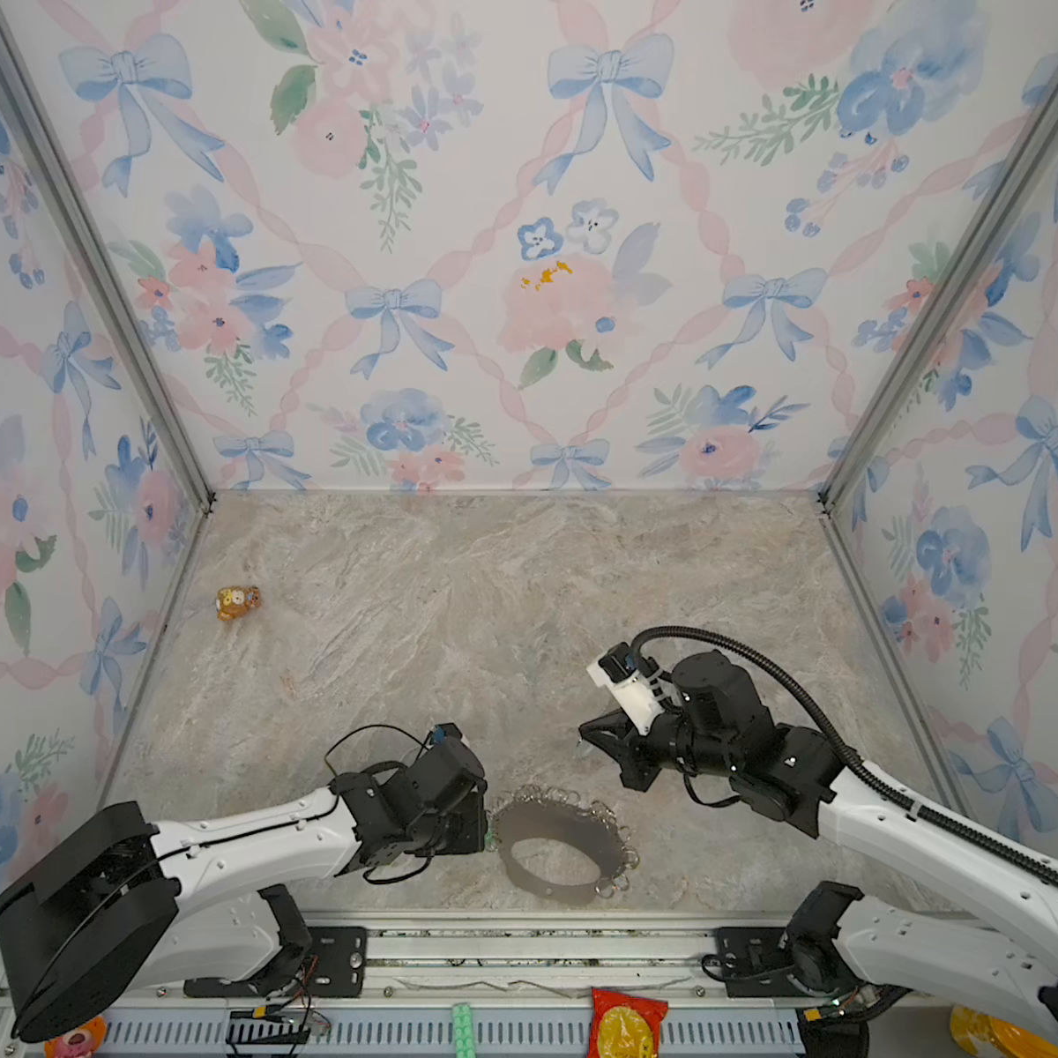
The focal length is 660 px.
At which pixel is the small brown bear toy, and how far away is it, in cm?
(231, 602), 104.0 cm
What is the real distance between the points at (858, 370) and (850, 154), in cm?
34.2
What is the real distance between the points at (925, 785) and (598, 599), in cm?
51.5
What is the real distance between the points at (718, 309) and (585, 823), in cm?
76.6
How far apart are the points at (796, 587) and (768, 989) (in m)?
0.61
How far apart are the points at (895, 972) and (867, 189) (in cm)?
90.6
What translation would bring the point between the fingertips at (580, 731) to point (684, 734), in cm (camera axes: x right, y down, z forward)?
8.8, -2.6, -11.6
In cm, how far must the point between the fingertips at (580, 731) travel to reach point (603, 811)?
15.5
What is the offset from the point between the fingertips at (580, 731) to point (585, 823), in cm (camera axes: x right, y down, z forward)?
1.9, 14.0, 7.7
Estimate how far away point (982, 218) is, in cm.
86.5
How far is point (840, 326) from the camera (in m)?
1.01
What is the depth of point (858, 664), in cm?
101.2
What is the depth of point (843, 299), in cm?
97.4
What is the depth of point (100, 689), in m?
0.95
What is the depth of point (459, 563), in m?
1.13
